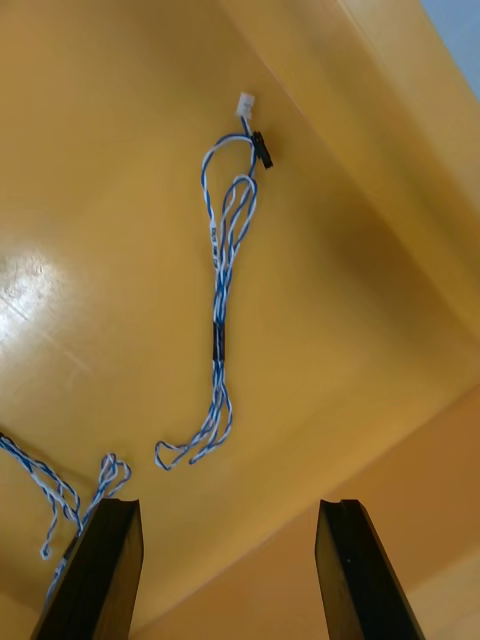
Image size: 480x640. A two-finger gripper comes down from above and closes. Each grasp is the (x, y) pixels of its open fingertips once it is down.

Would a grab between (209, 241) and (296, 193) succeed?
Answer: No

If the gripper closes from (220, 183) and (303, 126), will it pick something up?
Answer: Yes

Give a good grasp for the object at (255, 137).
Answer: [[223, 154], [283, 122]]

